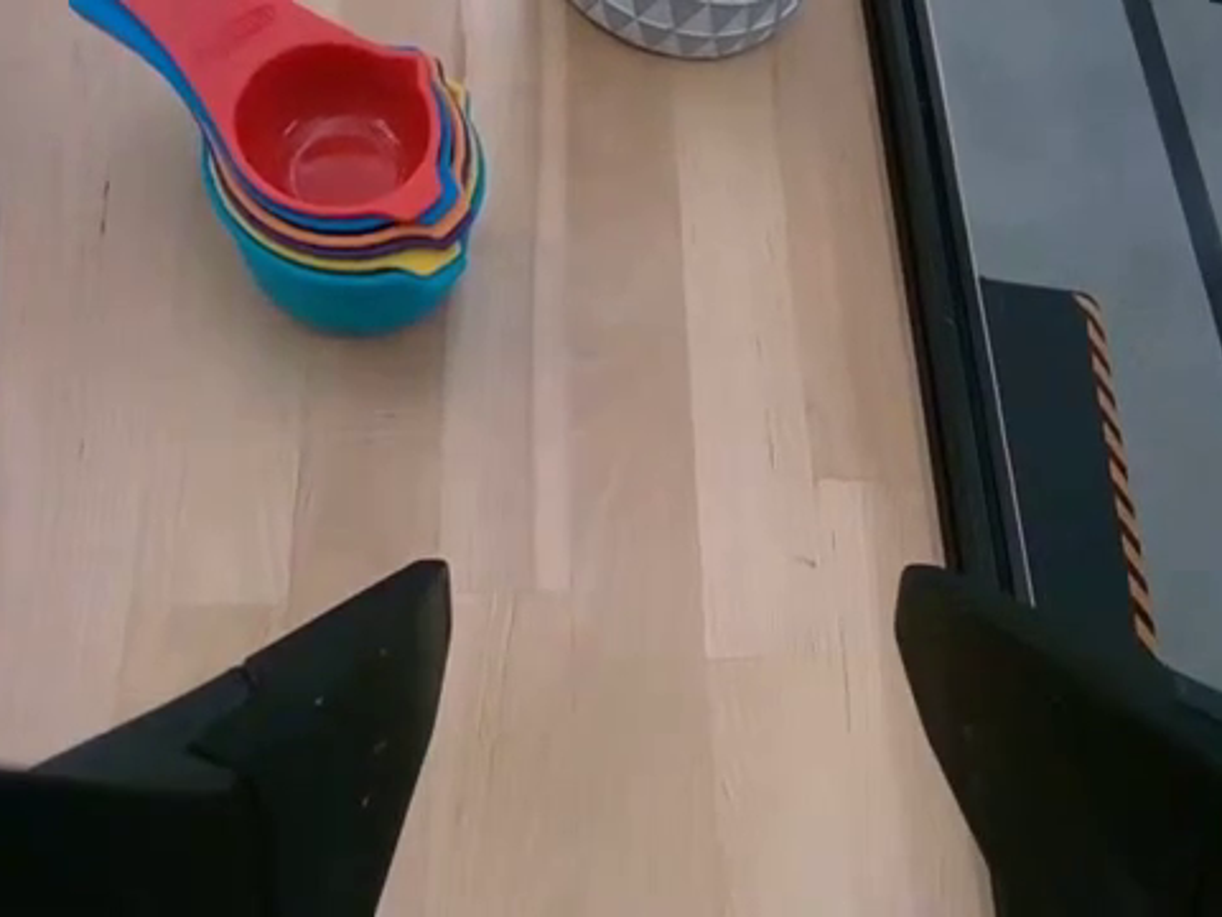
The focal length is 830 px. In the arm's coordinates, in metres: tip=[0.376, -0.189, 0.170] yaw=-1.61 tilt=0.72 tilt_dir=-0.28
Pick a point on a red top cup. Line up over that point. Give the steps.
Red top cup: at (319, 98)
Going straight down, the gripper lands at: (516, 684)
Error right in the image: about -0.075 m
Error up in the image: about 0.168 m
Image right, in the arm's axes = (cos(yaw), sin(yaw)) = (cos(-1.61), sin(-1.61)) = (-0.039, -0.999)
Image up, in the arm's axes = (-sin(yaw), cos(yaw)) = (0.999, -0.039)
Move = error right * image right + error up * image up = -0.075 * (-0.039, -0.999) + 0.168 * (0.999, -0.039) = (0.171, 0.068) m
Target = tip + move = (0.376, -0.189) + (0.171, 0.068) = (0.547, -0.121) m
Length of the move = sqrt(0.171^2 + 0.068^2) = 0.184 m
Lined up before the move (within 0.02 m)? 0.184 >= 0.02, so no
